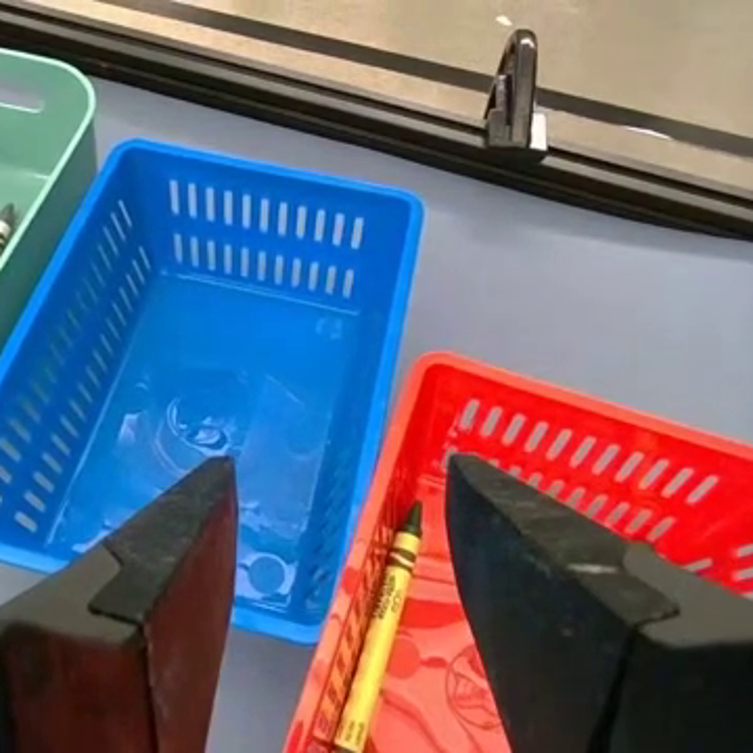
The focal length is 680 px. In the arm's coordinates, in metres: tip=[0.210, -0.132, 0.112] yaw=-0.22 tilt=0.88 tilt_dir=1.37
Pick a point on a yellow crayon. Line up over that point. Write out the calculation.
Yellow crayon: at (362, 697)
Going straight down, the gripper lands at: (335, 587)
Offset right in the picture ≈ 0.009 m
Offset up in the picture ≈ -0.022 m
Picture right, in the arm's axes = (cos(yaw), sin(yaw)) = (cos(-0.22), sin(-0.22)) = (0.976, -0.218)
Picture up, in the arm's axes = (-sin(yaw), cos(yaw)) = (0.218, 0.976)
Move = offset right · picture right + offset up · picture up = 0.009 · (0.976, -0.218) + (-0.022) · (0.218, 0.976) = (0.004, -0.023) m
Goal = tip + move = (0.210, -0.132) + (0.004, -0.023) = (0.214, -0.155) m
Length of the move = √(0.004² + (-0.023)²) = 0.023 m
Lined up before moving (within 0.02 m)? 0.023 ≥ 0.02, so no
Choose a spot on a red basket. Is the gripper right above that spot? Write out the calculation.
Red basket: at (697, 494)
Going straight down, the gripper lands at: (335, 587)
Offset right in the picture ≈ 0.110 m
Offset up in the picture ≈ 0.031 m
Picture right, in the arm's axes = (cos(yaw), sin(yaw)) = (cos(-0.22), sin(-0.22)) = (0.976, -0.218)
Picture up, in the arm's axes = (-sin(yaw), cos(yaw)) = (0.218, 0.976)
Move = offset right · picture right + offset up · picture up = 0.110 · (0.976, -0.218) + 0.031 · (0.218, 0.976) = (0.114, 0.006) m
Goal = tip + move = (0.210, -0.132) + (0.114, 0.006) = (0.324, -0.126) m
Length of the move = √(0.114² + 0.006²) = 0.114 m
Lined up (within 0.02 m)? 0.114 ≥ 0.02, so no
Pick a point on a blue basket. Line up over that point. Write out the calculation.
Blue basket: at (199, 348)
Going straight down, the gripper lands at: (335, 587)
Offset right in the picture ≈ -0.047 m
Offset up in the picture ≈ 0.102 m
Picture right, in the arm's axes = (cos(yaw), sin(yaw)) = (cos(-0.22), sin(-0.22)) = (0.976, -0.218)
Picture up, in the arm's axes = (-sin(yaw), cos(yaw)) = (0.218, 0.976)
Move = offset right · picture right + offset up · picture up = -0.047 · (0.976, -0.218) + 0.102 · (0.218, 0.976) = (-0.024, 0.110) m
Goal = tip + move = (0.210, -0.132) + (-0.024, 0.110) = (0.186, -0.022) m
Length of the move = √((-0.024)² + 0.110²) = 0.113 m
Lined up before moving (within 0.02 m)? 0.113 ≥ 0.02, so no
